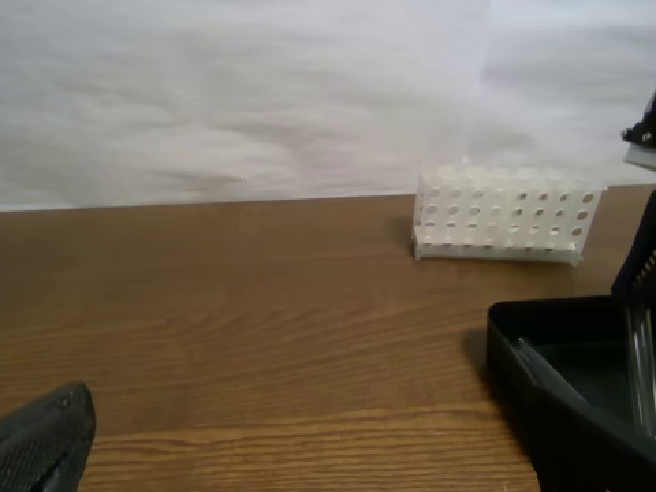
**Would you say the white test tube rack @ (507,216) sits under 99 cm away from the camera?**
Yep

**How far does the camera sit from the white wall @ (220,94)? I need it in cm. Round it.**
56 cm

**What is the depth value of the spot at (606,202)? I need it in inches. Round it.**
25 in

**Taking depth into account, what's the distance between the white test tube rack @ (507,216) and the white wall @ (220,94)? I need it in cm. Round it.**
37 cm

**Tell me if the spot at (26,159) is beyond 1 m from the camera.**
Nope

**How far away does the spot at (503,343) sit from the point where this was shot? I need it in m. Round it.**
0.32 m

